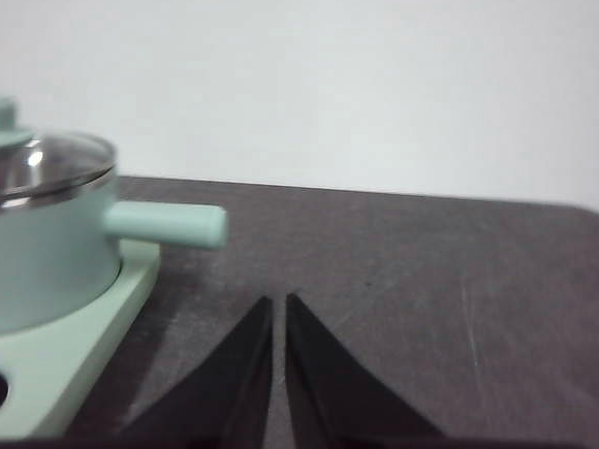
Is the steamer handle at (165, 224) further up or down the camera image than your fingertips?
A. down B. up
B. up

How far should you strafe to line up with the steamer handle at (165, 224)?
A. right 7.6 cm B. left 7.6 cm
B. left 7.6 cm

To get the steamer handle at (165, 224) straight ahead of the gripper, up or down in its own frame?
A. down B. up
A. down

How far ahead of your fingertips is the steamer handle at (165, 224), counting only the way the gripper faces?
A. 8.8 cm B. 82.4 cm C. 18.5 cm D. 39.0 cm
C. 18.5 cm

